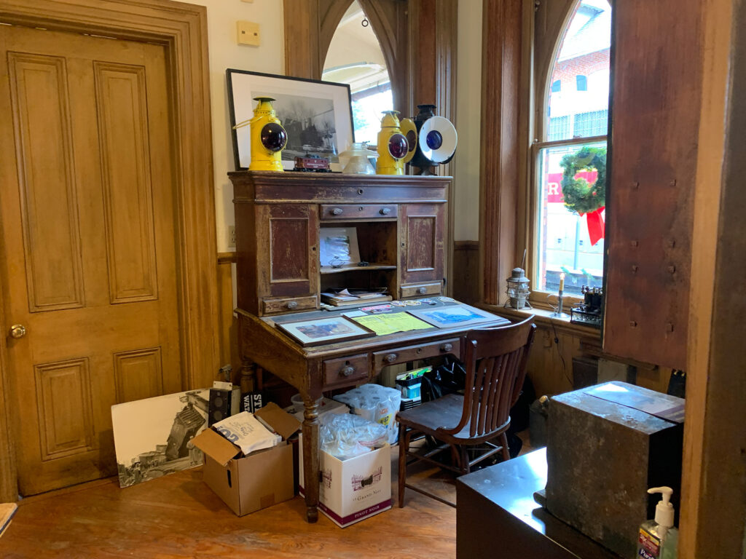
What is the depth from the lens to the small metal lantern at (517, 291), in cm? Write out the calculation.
Edges: (518, 267), (517, 309)
True span across the view ≈ 24.9 cm
Span in the image = √((518 − 517)² + (309 − 267)²) = 42 px
Focal length ≈ 560 px
Distance = focal length × true span ÷ span in the image = 560 × 24.9 ÷ 42 = 332.0 cm
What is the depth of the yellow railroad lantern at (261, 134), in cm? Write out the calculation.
Edges: (254, 98), (281, 172)
True span across the view ≈ 36.2 cm
Span in the image = √((281 − 254)² + (172 − 98)²) = 79 px
Distance = focal length × true span ÷ span in the image = 560 × 36.2 ÷ 79 = 256.6 cm
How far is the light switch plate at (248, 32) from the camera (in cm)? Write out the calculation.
Edges: (248, 21), (248, 46)
True span across the view ≈ 12.9 cm
Span in the image = 46 − 21 = 25 px
Distance = focal length × true span ÷ span in the image = 560 × 12.9 ÷ 25 = 289.0 cm
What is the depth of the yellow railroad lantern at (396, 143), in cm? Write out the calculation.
Edges: (396, 111), (392, 175)
True span across the view ≈ 33.8 cm
Span in the image = √((396 − 392)² + (175 − 111)²) = 64 px
Distance = focal length × true span ÷ span in the image = 560 × 33.8 ÷ 64 = 295.8 cm
